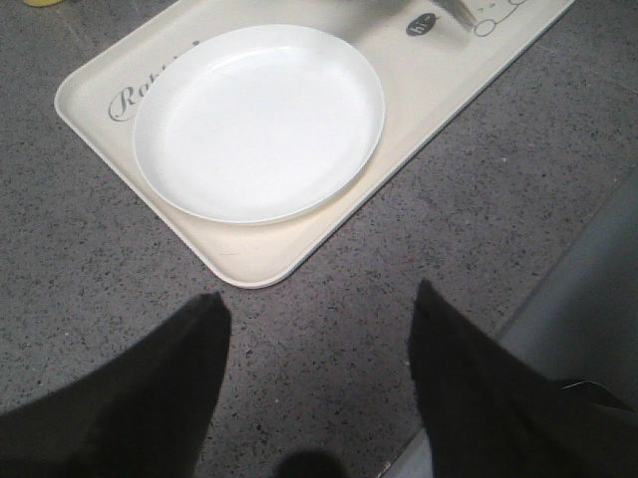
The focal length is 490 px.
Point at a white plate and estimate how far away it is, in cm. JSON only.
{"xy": [257, 124], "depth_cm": 37.1}
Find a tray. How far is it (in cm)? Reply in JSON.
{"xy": [433, 65], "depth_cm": 38.2}
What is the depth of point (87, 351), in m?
0.303
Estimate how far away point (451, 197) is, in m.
0.326
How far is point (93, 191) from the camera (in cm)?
36.4
